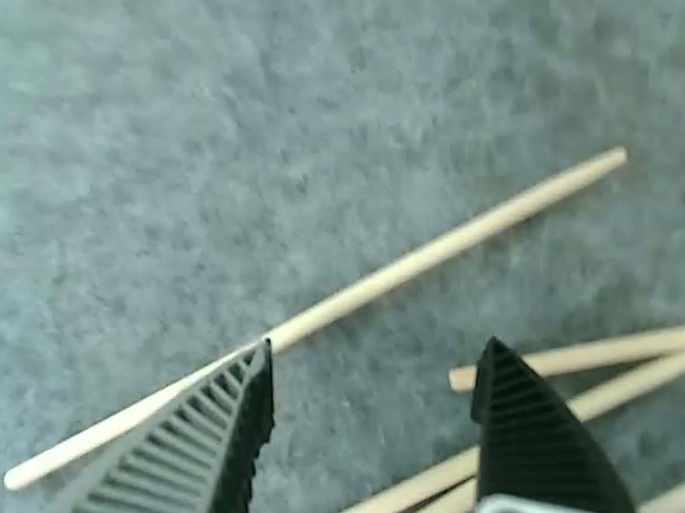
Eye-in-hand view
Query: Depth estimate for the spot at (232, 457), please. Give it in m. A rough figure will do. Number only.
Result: 0.09
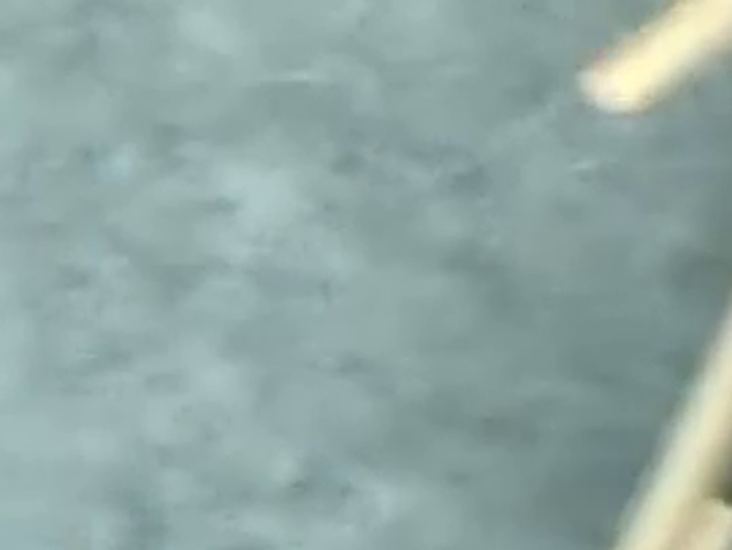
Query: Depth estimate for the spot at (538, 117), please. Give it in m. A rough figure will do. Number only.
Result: 0.14
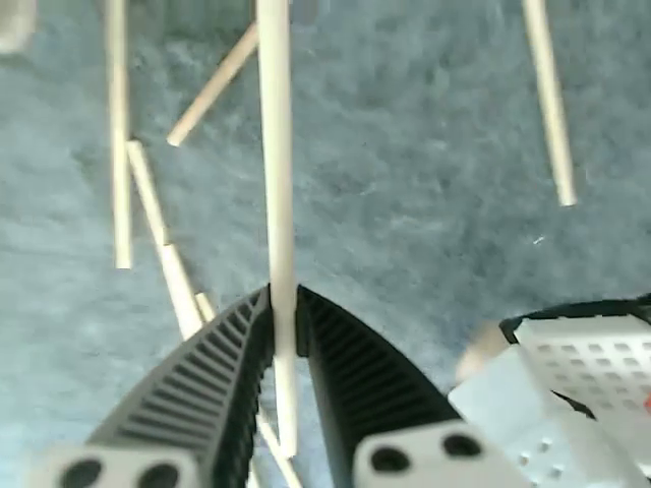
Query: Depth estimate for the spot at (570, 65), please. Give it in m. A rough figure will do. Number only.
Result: 0.18
